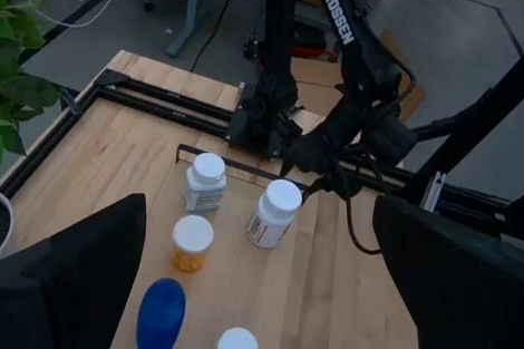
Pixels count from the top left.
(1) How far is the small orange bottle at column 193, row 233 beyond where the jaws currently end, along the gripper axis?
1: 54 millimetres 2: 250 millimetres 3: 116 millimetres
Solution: 2: 250 millimetres
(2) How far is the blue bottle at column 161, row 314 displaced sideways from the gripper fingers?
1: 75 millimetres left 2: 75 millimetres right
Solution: 1: 75 millimetres left
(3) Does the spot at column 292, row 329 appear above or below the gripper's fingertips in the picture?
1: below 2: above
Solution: 1: below
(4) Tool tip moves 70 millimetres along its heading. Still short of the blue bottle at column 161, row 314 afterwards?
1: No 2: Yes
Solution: 2: Yes
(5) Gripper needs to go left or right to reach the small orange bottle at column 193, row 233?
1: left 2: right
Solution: 1: left
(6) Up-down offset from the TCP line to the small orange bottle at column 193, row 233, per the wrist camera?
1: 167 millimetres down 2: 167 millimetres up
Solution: 1: 167 millimetres down
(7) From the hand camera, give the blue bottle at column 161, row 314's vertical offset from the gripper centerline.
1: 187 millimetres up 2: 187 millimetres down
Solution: 2: 187 millimetres down
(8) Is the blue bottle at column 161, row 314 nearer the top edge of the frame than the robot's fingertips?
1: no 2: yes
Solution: 1: no
